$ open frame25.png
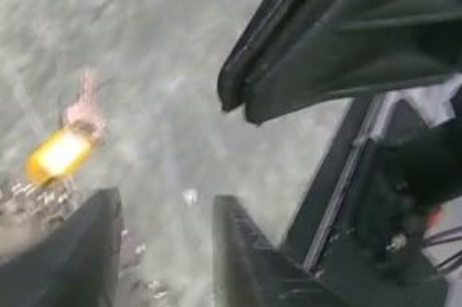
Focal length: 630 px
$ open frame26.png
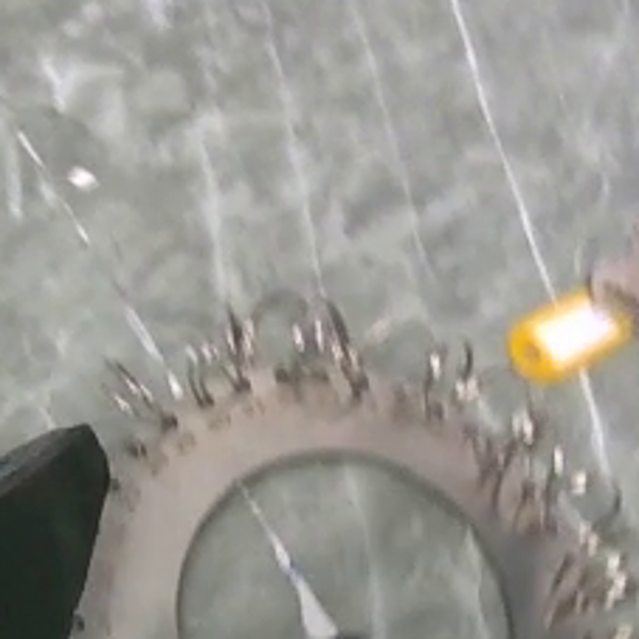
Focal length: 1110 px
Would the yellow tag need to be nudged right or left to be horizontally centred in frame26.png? left
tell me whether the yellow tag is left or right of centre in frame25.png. left
